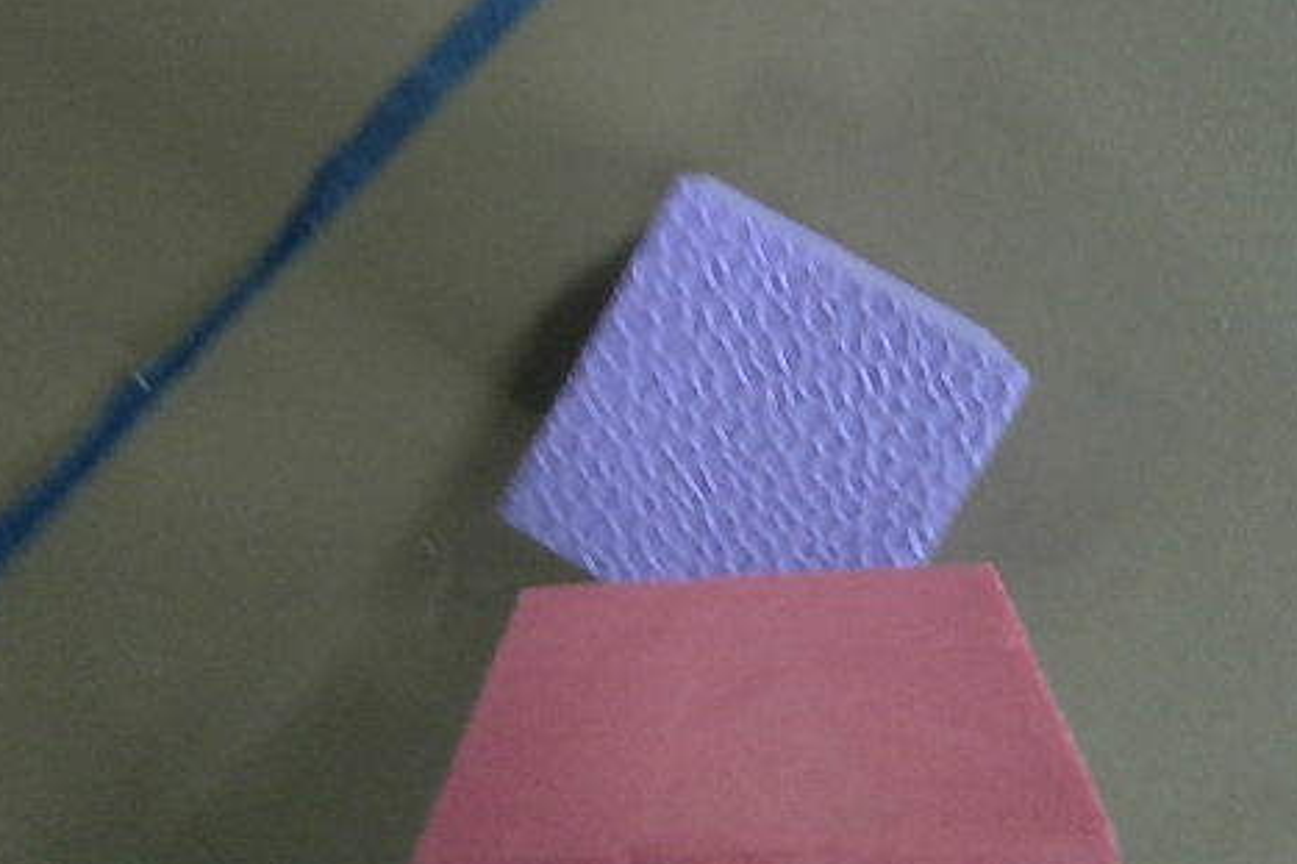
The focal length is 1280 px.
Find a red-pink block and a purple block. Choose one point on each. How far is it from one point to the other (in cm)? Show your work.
Red-pink block: pixel (773, 762), depth ≈ 13.4 cm
Purple block: pixel (773, 384), depth ≈ 19.3 cm
Difference across the image ≈ 3.4 cm
Depth difference = 19.3 − 13.4 = 5.9 cm
Distance = √(difference across the image² + depth difference²) = √(3.4² + 5.9²) = 6.8 cm
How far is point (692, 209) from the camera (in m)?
0.193
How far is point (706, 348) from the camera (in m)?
0.195
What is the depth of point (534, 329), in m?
0.261
